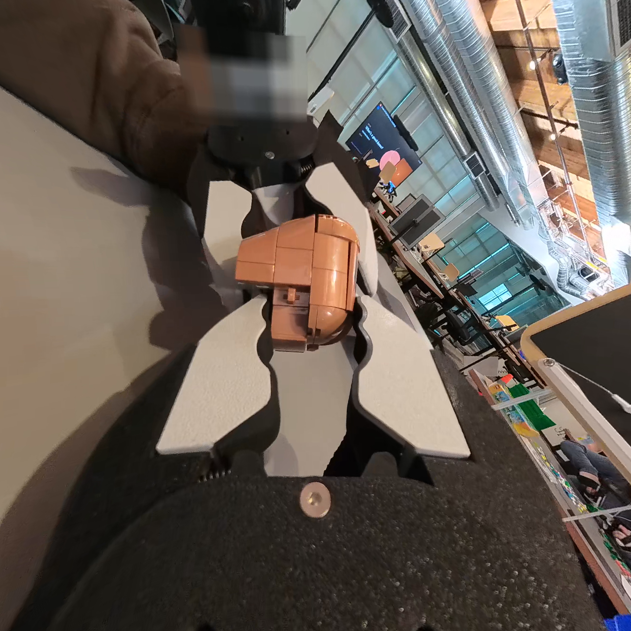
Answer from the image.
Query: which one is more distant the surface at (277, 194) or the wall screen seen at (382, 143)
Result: The wall screen seen at (382, 143).
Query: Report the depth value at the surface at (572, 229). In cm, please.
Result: 494.4 cm.
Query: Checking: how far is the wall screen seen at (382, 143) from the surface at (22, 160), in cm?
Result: 573.2 cm.
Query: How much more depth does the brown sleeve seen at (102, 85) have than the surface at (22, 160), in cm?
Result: 3.1 cm.
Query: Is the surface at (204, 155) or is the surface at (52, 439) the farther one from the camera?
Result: The surface at (204, 155).
